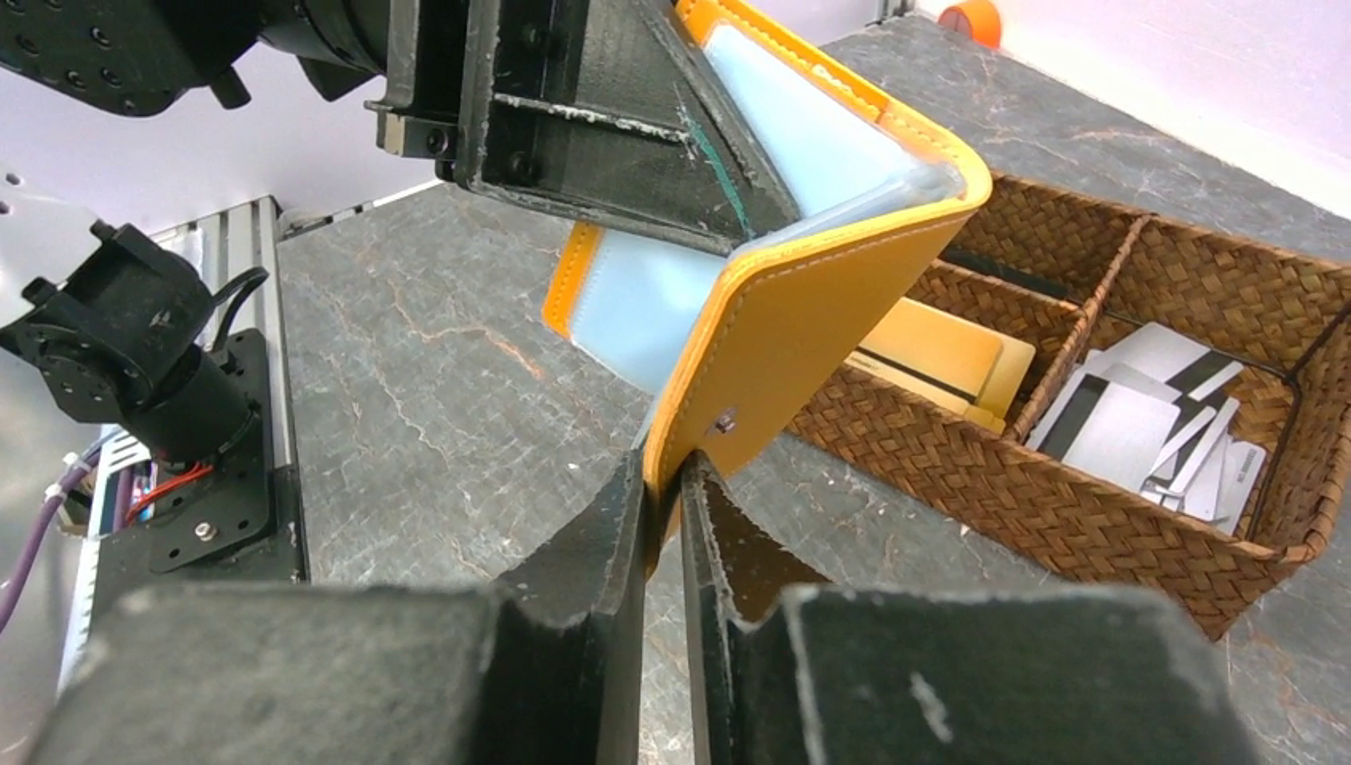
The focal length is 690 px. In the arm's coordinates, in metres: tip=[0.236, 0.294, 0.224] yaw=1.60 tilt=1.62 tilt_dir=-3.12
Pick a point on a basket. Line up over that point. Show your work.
Basket: at (1254, 298)
Where the gripper would land: (723, 737)
Offset right in the image ~ 0.303 m
Offset up in the image ~ 0.196 m
Image right, in the arm's axes = (cos(yaw), sin(yaw)) = (cos(1.60), sin(1.60)) = (-0.029, 1.000)
Image up, in the arm's axes = (-sin(yaw), cos(yaw)) = (-1.000, -0.029)
Move = offset right * image right + offset up * image up = 0.303 * (-0.029, 1.000) + 0.196 * (-1.000, -0.029) = (-0.205, 0.297) m
Goal = tip + move = (0.236, 0.294) + (-0.205, 0.297) = (0.031, 0.591) m
Length of the move = sqrt((-0.205)**2 + 0.297**2) = 0.361 m
Lined up to begin with (within 0.02 m)? 0.361 >= 0.02, so no
